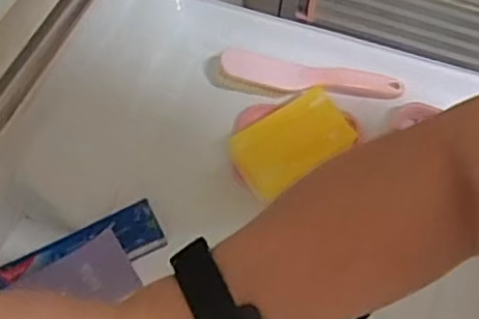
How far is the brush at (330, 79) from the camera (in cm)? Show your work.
Opposite edges: (214, 64), (403, 97)
Physical size parallel to the image plane ≈ 20.3 cm
Size in pixels = sqrt((403 - 214)^2 + (97 - 64)^2) = 192 px
Focal length ≈ 630 px
Depth = focal length * physical size / size in pixels = 630 * 20.3 / 192 = 66.6 cm
